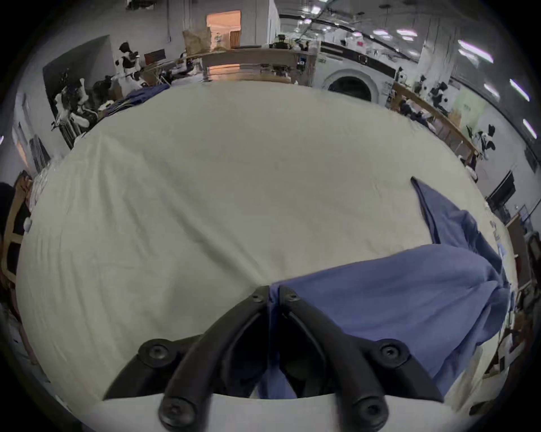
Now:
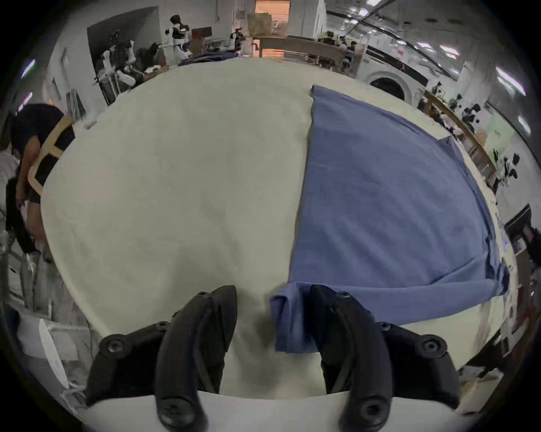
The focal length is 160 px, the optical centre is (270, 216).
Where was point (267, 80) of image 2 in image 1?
[154, 155]
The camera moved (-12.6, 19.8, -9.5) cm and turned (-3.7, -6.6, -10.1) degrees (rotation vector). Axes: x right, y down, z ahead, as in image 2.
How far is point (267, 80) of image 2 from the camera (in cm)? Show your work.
Match in image 1: (154, 155)
Lens distortion: too large to triangulate
Depth by eye ≈ 29.7 cm
